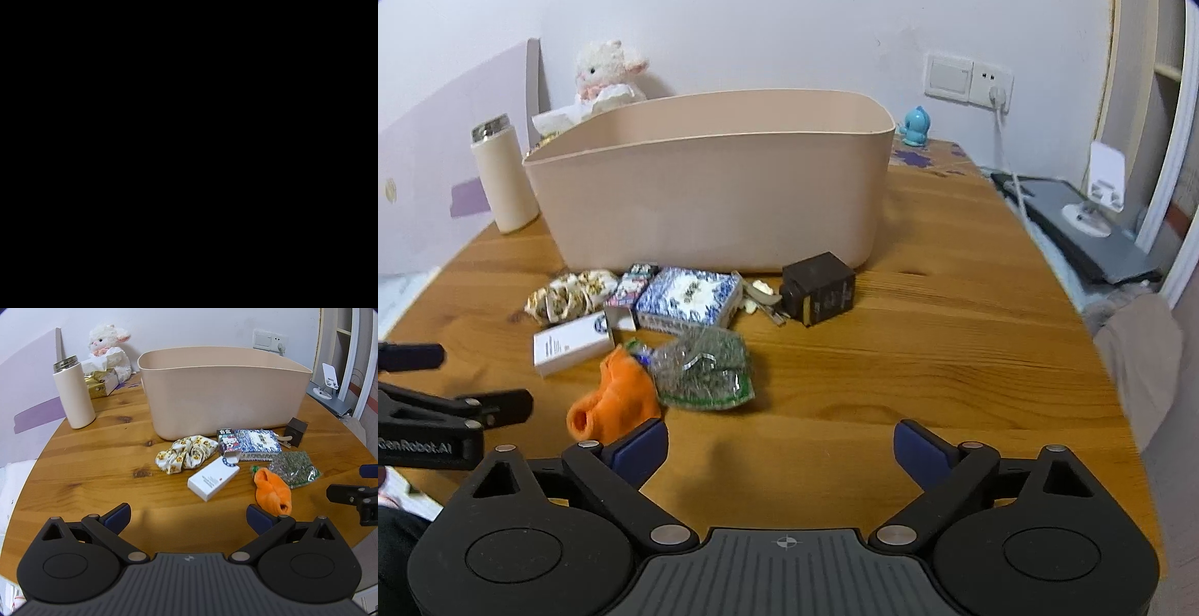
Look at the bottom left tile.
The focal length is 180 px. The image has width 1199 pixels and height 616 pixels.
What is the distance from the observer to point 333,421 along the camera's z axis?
0.333 m

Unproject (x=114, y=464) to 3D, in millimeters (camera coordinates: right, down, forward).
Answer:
(-111, 3, 245)

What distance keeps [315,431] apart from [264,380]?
0.190 meters

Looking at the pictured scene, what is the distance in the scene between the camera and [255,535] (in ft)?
0.533

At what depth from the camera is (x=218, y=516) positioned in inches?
7.19

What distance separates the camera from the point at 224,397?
0.728 ft

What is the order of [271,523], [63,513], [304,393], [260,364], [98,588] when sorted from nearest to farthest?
[98,588] → [271,523] → [63,513] → [304,393] → [260,364]

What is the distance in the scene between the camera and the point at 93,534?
0.240 feet

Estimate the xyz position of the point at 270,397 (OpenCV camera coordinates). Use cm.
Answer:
(12.3, -9.8, 23.5)

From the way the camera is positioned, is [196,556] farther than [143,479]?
No

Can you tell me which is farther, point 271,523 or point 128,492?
point 128,492

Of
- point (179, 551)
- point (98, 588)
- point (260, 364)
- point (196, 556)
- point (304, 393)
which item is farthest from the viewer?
point (260, 364)

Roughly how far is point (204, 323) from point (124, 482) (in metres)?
0.653

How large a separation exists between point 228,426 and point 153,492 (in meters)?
0.149

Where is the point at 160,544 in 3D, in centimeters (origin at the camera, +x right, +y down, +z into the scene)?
(-2.8, 8.1, 16.1)

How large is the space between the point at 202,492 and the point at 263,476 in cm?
7.3

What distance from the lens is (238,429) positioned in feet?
0.892

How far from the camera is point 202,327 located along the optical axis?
0.534 metres

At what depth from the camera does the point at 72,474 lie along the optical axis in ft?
0.763

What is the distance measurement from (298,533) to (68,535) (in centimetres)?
12.2

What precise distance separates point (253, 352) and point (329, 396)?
505 millimetres

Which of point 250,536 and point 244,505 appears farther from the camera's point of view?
point 244,505

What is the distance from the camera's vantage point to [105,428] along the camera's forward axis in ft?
1.051
